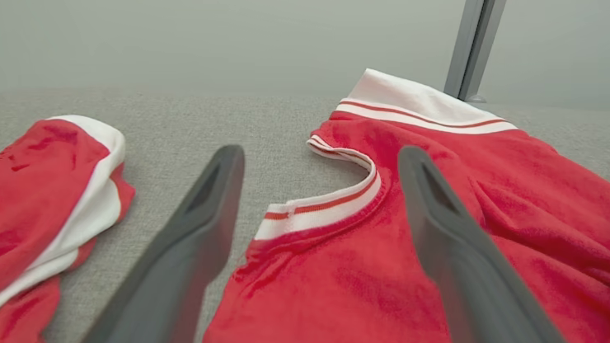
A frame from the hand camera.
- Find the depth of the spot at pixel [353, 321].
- About 19.2 centimeters
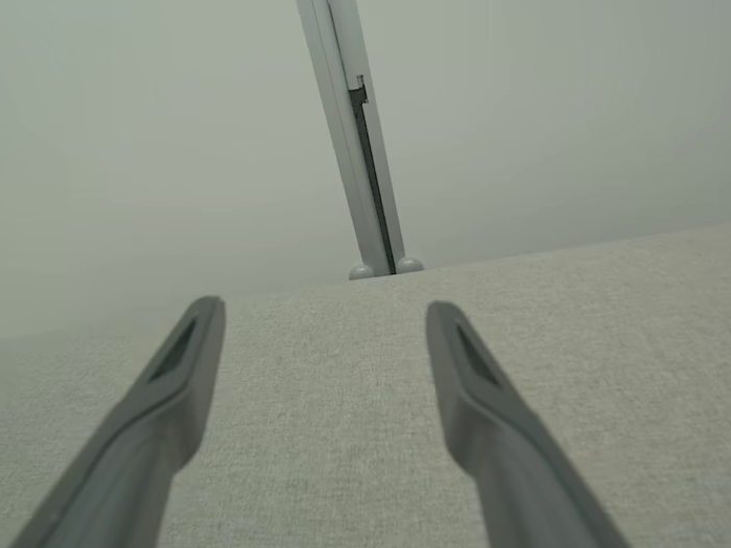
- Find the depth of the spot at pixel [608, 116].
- About 61.1 centimeters
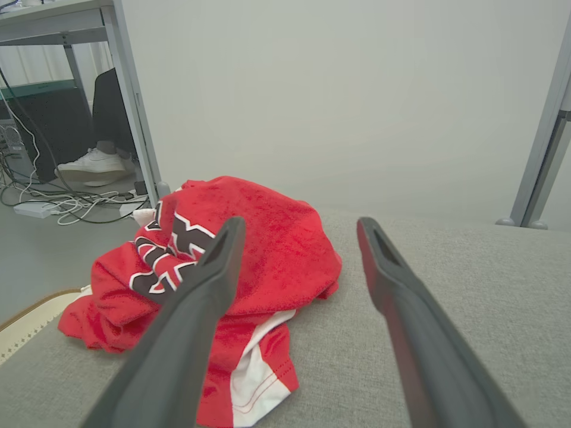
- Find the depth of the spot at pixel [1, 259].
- About 105.4 centimeters
